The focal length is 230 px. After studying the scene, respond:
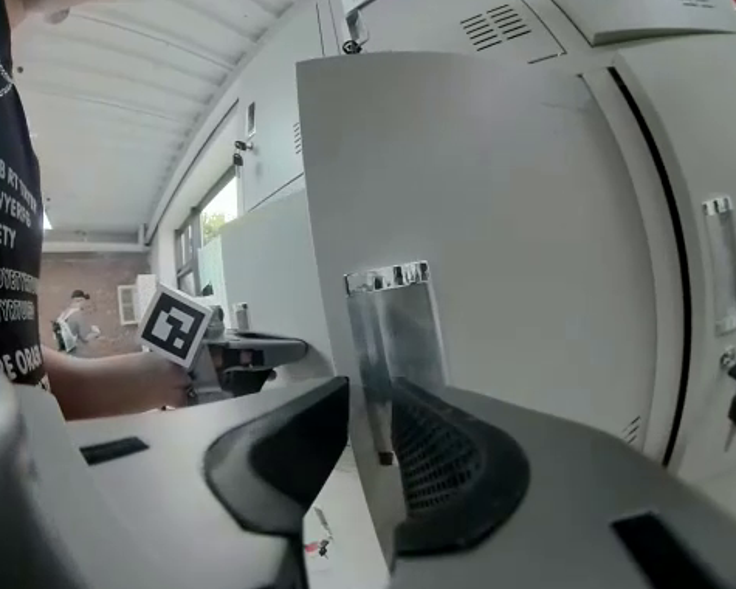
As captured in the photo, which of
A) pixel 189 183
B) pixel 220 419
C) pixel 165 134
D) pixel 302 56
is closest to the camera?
pixel 220 419

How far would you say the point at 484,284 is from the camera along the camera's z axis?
119mm

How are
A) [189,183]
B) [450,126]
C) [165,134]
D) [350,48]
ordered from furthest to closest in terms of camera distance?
[189,183]
[165,134]
[350,48]
[450,126]

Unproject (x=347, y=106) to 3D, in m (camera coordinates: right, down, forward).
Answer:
(-0.012, -0.105, 0.105)

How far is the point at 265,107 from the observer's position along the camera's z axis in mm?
371

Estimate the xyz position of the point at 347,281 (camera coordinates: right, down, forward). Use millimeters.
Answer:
(-10, -6, 113)

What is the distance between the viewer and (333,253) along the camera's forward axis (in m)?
0.113

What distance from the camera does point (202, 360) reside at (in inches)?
8.35

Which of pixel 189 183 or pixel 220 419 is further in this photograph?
pixel 189 183

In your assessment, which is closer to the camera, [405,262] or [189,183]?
[405,262]

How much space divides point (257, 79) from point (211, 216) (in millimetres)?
2655

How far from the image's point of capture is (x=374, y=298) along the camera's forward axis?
11.3cm

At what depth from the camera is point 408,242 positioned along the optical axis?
0.114 m

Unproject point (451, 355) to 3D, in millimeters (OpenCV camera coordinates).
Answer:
(44, 33, 120)

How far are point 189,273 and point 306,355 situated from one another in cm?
374.3

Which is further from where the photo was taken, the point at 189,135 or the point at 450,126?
the point at 189,135

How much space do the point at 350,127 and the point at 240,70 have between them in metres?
1.946

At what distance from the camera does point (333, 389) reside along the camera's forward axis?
98mm

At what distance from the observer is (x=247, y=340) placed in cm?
26.2

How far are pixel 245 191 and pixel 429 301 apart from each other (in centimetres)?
47.7

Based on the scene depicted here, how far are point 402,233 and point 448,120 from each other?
7.6 centimetres

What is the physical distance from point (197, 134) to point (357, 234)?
248.4 centimetres

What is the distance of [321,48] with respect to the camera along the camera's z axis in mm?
274
